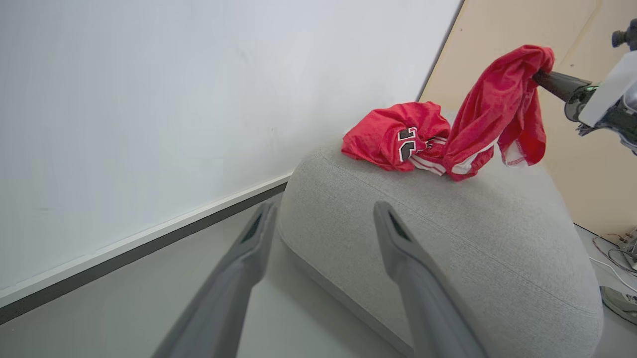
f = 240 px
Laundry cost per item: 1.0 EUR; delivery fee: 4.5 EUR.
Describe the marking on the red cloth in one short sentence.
The red cloth has a black marking edged in white.
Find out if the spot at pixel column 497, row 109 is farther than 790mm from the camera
no
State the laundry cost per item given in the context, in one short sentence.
The laundry cost per item is 1.0 EUR.
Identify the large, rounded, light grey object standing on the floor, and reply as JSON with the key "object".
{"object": "upholstered seat"}
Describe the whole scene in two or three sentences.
A red cloth is draped over a rounded, light grey upholstered seat, and one end is being held up by a dark gripper on the right. Behind the seat are a white wall and a beige panel. Two grey gripper fingers reach into view from the bottom, above a smooth grey floor.
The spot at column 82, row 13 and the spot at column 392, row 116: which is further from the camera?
The spot at column 392, row 116, I'd say.
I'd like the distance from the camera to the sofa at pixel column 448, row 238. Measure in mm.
360mm.
